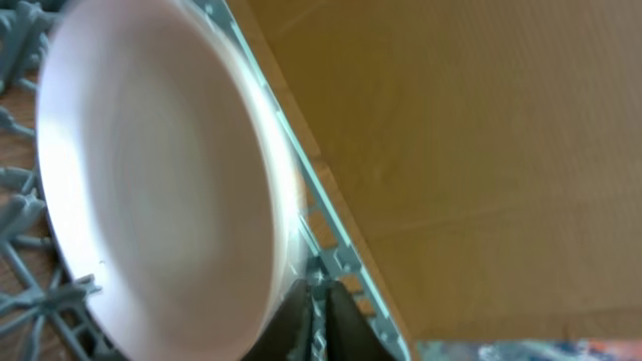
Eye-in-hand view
range to the plate seen at [150, 171]: 19.0 centimetres
closer: the surface at [103, 152] or the surface at [299, 110]: the surface at [103, 152]
Euclidean the surface at [299, 110]–the surface at [450, 282]: 36.5 centimetres
the surface at [314, 236]-the surface at [361, 247] closer to camera: the surface at [314, 236]
front-most of the surface at [525, 316], the surface at [81, 160]: the surface at [81, 160]
